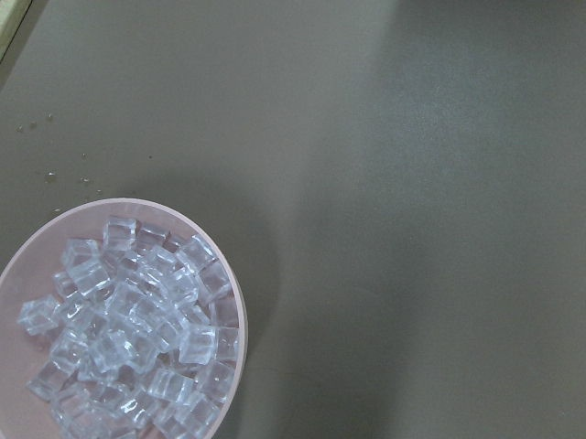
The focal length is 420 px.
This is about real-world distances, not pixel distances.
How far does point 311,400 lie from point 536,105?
1.055ft

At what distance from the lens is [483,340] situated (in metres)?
0.34

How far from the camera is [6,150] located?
45.8 cm

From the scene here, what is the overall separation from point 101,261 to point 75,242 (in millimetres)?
25

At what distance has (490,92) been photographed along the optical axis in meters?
0.38

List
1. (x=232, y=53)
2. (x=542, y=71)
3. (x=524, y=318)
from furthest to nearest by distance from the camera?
(x=232, y=53) → (x=542, y=71) → (x=524, y=318)

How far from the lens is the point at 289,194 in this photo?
394mm

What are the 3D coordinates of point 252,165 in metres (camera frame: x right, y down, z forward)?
(-0.040, -0.051, 0.406)

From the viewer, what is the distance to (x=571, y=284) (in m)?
0.34

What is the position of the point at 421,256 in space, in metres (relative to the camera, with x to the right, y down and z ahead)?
(0.109, 0.033, 0.363)

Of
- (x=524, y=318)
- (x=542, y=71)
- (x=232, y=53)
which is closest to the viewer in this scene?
(x=524, y=318)

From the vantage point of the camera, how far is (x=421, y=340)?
1.144 feet

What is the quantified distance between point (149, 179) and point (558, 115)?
38.1cm

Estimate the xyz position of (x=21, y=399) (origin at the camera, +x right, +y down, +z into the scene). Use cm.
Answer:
(-20.8, 13.8, 32.1)

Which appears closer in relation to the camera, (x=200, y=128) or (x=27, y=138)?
(x=200, y=128)

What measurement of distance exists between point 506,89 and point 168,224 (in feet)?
1.05

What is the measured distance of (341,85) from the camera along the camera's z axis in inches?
16.09

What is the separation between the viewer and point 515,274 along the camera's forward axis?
34.7 cm

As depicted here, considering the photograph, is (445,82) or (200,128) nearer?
(445,82)

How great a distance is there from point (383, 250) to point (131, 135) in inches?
10.95

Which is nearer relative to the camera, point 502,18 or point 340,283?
point 340,283

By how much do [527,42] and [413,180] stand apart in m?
0.17

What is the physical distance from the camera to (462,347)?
0.34m
